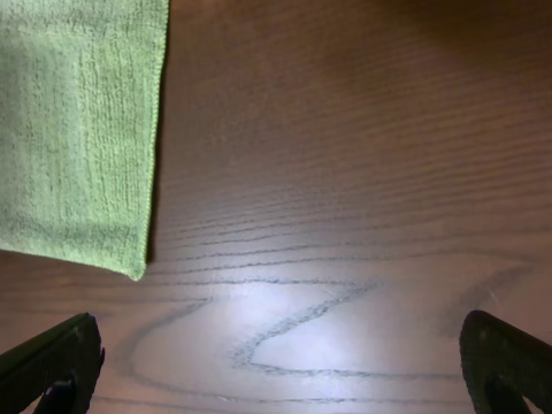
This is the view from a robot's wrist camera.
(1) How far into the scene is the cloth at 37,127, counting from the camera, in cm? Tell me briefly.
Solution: The depth of the cloth at 37,127 is 25.1 cm.
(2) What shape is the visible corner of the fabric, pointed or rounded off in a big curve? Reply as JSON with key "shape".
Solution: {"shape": "pointed"}
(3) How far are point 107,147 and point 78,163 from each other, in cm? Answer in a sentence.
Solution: Measured in 3D, the distance from point 107,147 to point 78,163 is 2.6 cm.
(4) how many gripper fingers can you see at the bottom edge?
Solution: There are two gripper fingers visible.
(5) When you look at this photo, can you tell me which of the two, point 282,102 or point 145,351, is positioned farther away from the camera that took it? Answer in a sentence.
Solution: In terms of distance to the camera, between point 282,102 and point 145,351 the larger belongs to point 145,351.
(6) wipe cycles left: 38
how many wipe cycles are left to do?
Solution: 38 wipe cycles
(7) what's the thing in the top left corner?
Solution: a green cloth
